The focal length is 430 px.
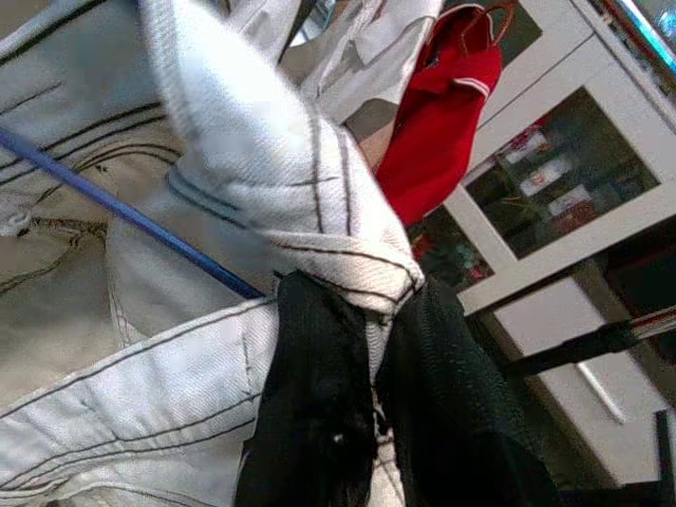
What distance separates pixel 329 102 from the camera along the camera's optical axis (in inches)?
17.72

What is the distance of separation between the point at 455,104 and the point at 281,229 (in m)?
0.345

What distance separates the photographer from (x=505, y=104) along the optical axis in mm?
871

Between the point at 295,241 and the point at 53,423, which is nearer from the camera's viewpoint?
the point at 295,241

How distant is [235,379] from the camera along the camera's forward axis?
93 mm

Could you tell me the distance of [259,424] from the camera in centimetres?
6.1

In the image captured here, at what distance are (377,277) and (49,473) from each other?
11.1 centimetres

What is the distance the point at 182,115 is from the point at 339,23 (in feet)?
1.602

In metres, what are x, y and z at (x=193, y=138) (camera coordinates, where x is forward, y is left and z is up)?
(0.069, 0.023, 0.018)

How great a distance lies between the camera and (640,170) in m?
0.796

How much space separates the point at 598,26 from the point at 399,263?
0.893 m

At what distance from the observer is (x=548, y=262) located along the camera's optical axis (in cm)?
93.1

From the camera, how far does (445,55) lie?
470mm

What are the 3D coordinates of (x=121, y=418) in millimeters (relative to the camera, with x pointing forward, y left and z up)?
(100, 51, -41)

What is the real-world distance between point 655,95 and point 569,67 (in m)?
0.149

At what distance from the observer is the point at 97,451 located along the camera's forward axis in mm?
108

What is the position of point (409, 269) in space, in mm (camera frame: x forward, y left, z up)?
(76, -13, -4)

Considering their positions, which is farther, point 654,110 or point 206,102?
point 654,110

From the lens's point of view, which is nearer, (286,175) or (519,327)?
(286,175)

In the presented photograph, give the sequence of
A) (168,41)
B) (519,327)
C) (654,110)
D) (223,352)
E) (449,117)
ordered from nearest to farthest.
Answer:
(168,41) < (223,352) < (449,117) < (654,110) < (519,327)

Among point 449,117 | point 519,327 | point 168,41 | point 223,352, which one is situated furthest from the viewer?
point 519,327

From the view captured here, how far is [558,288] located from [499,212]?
8.43 inches

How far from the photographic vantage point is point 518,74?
83.8 centimetres
